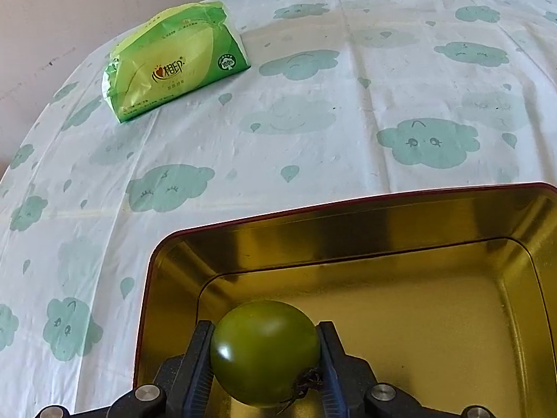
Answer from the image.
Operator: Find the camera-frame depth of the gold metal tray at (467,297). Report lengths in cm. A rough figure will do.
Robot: about 13 cm
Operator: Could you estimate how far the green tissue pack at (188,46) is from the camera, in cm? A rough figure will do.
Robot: about 23 cm
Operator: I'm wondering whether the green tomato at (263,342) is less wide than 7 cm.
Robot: yes
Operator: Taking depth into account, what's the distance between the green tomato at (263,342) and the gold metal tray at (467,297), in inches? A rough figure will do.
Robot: about 4 in
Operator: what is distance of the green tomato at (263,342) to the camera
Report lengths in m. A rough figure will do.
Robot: about 0.10 m
